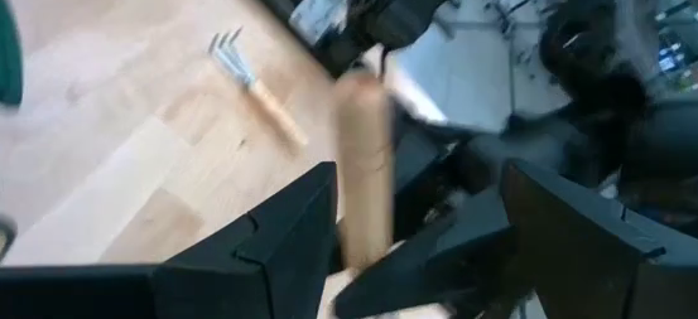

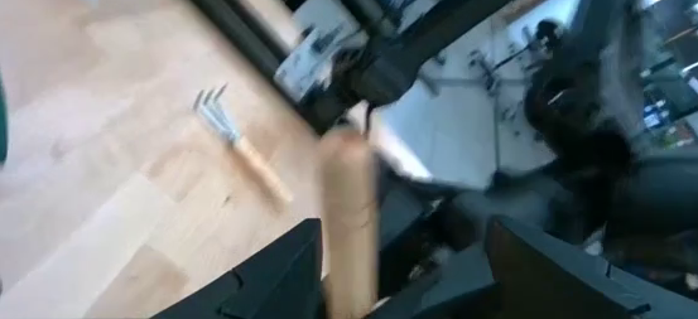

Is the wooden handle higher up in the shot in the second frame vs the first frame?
no

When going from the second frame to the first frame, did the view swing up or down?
down

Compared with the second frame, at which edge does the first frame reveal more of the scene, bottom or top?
bottom

